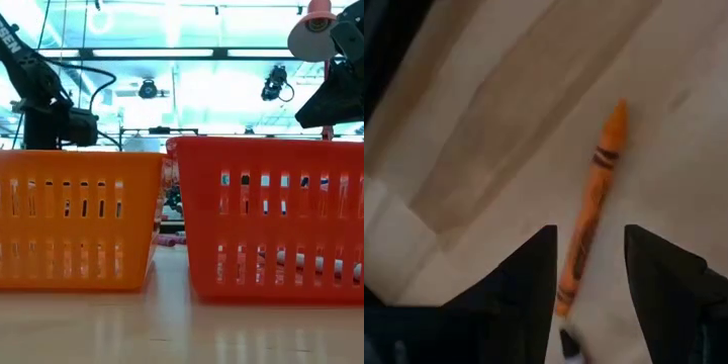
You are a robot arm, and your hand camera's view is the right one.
At what distance from the camera does the orange crayon near (592,203) appear (cm)? -> 12.5
Calculate the gripper-frame translation, excluding approach, that aligns the gripper with the orange crayon near (592,203). (Unit: cm) -> 0.0 left, 0.6 up
